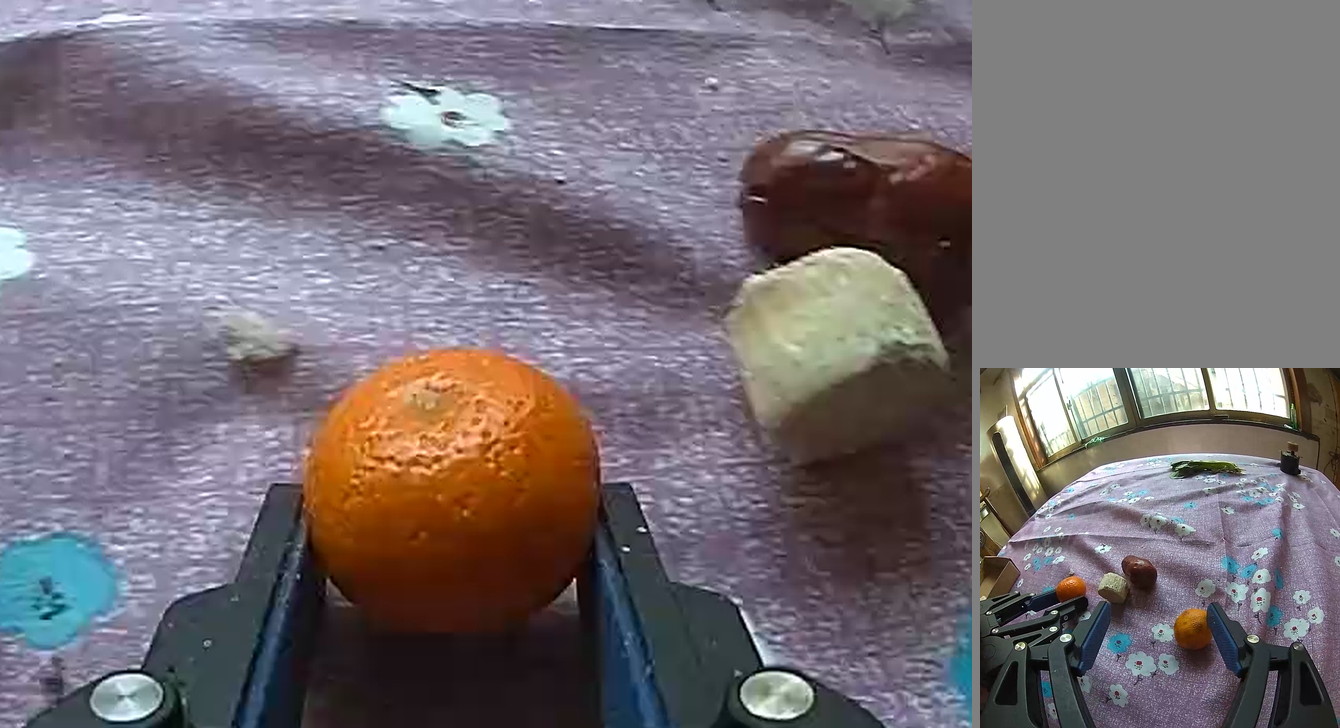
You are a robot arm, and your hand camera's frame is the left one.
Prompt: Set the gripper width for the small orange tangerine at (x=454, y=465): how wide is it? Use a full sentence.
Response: The span of the small orange tangerine at (x=454, y=465) from edge to edge is 3.4 centimeters.

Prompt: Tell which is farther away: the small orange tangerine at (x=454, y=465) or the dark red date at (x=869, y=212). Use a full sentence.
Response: Of the small orange tangerine at (x=454, y=465) and the dark red date at (x=869, y=212), the camera is farther from the dark red date.

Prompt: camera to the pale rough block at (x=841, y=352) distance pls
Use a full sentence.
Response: The pale rough block at (x=841, y=352) sits 12.6 centimeters from the camera.

